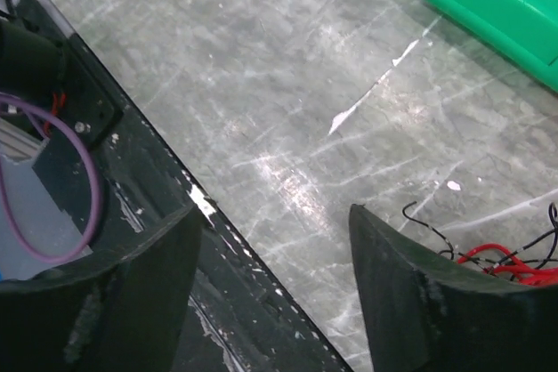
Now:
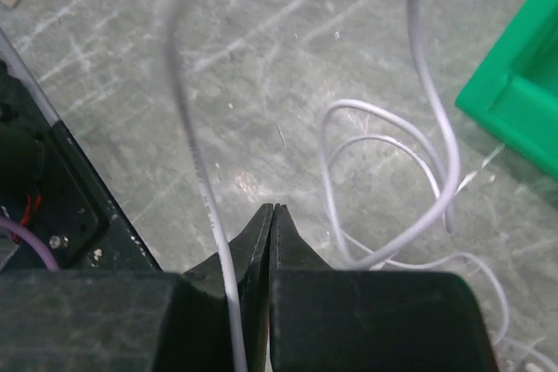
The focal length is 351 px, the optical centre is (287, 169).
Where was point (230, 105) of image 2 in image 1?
[220, 5]
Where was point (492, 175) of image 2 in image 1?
[430, 42]
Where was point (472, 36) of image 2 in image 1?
out of view
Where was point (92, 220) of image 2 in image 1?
[108, 109]
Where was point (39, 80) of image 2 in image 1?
out of view
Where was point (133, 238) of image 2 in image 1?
[143, 122]
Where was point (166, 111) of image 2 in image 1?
[166, 15]
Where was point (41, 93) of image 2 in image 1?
[56, 11]
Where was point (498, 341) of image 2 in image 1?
[429, 168]
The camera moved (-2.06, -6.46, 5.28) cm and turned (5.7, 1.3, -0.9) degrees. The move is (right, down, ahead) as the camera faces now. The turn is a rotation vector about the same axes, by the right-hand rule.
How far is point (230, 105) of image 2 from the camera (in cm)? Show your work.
Match in image 1: (220, 5)
Lens distortion: small
Without the rotation = (220, 5) rotated by (-5.7, -1.3, 0.9) degrees = (217, 44)
Shift in y = 44 − 105 = -61 px
Pixels from centre = 44 − 169 = -125 px
Depth = (focal length × move down − pixels from centre × move ahead) / shift = (351 × (-6.46) − (-125) × 5.28) / (-61) = (-2267.46 − (-660)) / (-61) = -1607.46 / (-61) = 26.4 cm
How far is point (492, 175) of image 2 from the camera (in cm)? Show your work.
Match in image 1: (430, 42)
Lens distortion: small
Without the rotation = (430, 42) rotated by (-5.7, -1.3, 0.9) degrees = (418, 83)
Shift in y = 83 − 175 = -92 px
Pixels from centre = 83 − 169 = -86 px
Depth = (focal length × move down − pixels from centre × move ahead) / shift = (351 × (-6.46) − (-86) × 5.28) / (-92) = (-2267.46 − (-454.08)) / (-92) = -1813.38 / (-92) = 19.7 cm
